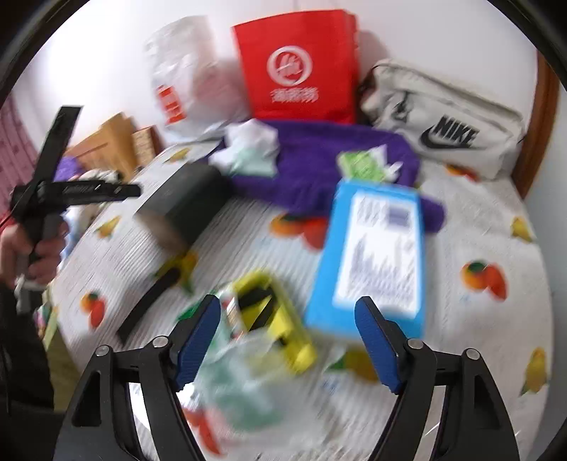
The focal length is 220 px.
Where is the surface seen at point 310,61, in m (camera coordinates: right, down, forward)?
(0.041, -0.327, 0.296)

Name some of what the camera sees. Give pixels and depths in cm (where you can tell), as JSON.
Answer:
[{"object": "clear bag", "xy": [254, 387]}, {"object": "flat black strip", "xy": [149, 304], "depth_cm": 21.9}, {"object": "purple towel", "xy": [319, 159], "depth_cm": 34.7}, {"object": "blue box", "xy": [375, 255], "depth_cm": 16.2}]

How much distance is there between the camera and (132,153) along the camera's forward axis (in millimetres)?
761

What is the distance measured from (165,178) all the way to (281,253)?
33.5 centimetres

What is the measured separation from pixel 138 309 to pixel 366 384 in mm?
266

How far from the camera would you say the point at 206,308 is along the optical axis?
0.09 meters

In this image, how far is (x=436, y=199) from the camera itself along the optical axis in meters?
0.27

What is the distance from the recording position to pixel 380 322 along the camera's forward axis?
0.276 feet

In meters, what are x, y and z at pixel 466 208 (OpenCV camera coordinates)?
(0.278, -0.051, 0.254)

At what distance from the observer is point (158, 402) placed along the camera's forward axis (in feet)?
0.14

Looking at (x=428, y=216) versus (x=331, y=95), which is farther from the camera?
(x=331, y=95)

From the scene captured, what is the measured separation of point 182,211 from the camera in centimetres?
23.8

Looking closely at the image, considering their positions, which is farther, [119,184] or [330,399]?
[119,184]

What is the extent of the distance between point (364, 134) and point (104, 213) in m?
0.58

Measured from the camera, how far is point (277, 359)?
6.03 inches

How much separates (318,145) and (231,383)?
0.39 meters

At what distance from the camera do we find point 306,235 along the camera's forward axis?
25.8cm
